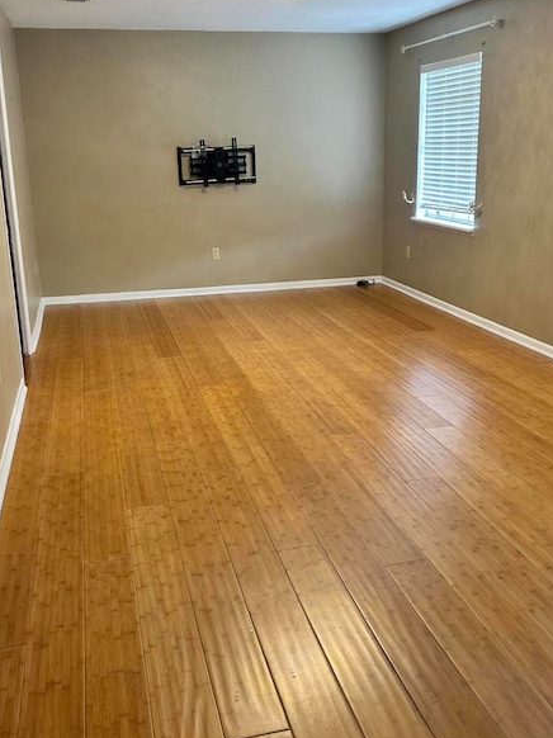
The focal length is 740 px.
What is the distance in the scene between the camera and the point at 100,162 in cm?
656

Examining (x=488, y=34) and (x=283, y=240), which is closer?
(x=488, y=34)

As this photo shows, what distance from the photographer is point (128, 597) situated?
241 centimetres

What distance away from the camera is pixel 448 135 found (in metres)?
5.93

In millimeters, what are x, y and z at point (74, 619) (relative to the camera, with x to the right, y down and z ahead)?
(-616, 760, 2297)

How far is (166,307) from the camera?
6625mm

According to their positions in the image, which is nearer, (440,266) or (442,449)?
(442,449)

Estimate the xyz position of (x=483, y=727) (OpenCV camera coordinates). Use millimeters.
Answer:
(509, 876, 1854)

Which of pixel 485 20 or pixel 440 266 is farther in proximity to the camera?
pixel 440 266

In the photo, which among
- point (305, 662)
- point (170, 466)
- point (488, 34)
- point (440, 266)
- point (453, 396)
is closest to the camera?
point (305, 662)

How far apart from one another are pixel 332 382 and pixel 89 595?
2362mm

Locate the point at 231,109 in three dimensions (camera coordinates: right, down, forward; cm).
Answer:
(-42, -241, 675)

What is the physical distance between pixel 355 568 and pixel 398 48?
554 cm

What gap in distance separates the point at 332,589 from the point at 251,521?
54cm

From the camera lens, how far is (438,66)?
19.4ft

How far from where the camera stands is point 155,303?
6776mm

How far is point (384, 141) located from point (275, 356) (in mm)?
3215

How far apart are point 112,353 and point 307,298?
2.29 meters

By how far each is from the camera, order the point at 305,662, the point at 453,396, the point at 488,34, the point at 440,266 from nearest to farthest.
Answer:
the point at 305,662 → the point at 453,396 → the point at 488,34 → the point at 440,266

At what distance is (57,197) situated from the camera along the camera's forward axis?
655cm

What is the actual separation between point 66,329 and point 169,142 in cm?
204

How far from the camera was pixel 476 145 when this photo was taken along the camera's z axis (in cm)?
549

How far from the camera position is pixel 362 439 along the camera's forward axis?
143 inches
